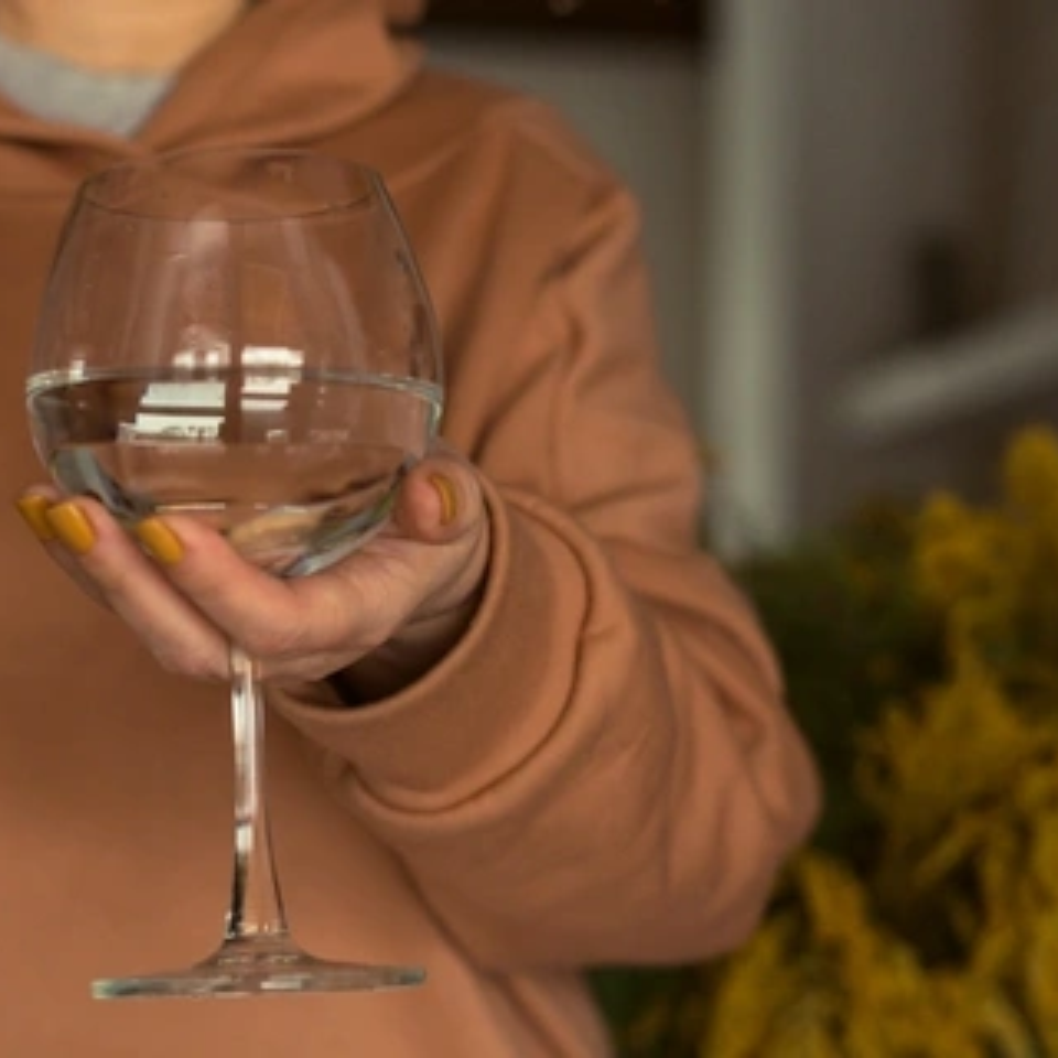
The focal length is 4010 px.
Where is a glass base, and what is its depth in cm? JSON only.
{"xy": [259, 976], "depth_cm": 97.3}
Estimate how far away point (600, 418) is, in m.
1.271
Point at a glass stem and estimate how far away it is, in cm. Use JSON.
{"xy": [252, 818], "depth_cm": 100.1}
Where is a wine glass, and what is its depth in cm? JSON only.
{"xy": [239, 421], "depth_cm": 94.2}
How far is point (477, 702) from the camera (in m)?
1.096
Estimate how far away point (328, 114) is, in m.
1.328
